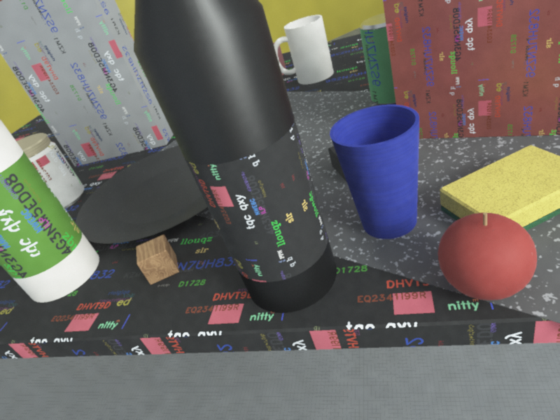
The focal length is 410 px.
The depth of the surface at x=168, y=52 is 9 inches.
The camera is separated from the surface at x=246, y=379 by 51 inches.
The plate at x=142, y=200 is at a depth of 24 inches.
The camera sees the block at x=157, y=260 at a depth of 17 inches.
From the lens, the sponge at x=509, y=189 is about 14 inches away.
